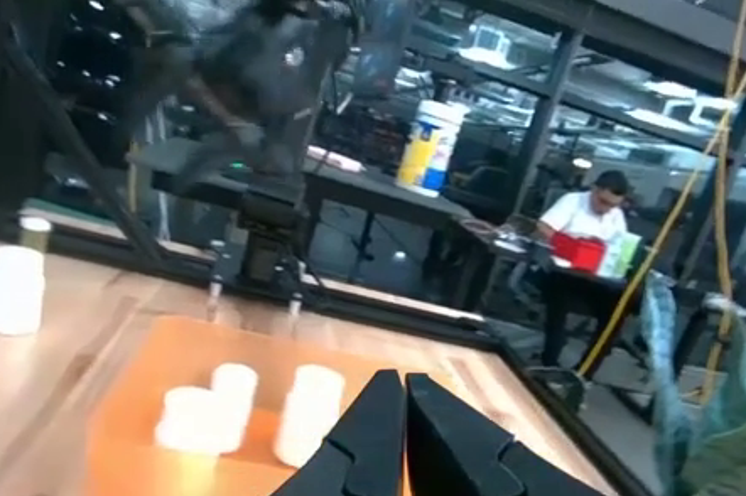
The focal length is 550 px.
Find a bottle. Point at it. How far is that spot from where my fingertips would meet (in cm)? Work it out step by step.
Where the fingertips would meet: pixel (410, 392), depth ~ 10.9 cm
Bottle: pixel (16, 285), depth ~ 46.9 cm
Ahead = object depth - fingertip depth = 46.9 - 10.9 = 36.0 cm
Right of the fingertips ~ -30.6 cm
Down from the fingertips ~ -3.0 cm
Distance = sqrt(ahead**2 + right**2 + down**2) = sqrt(36.0**2 + (-30.6)**2 + (-3.0)**2) = 47.3 cm
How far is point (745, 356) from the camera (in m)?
0.299
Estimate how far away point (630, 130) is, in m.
3.582
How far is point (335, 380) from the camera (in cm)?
41.6
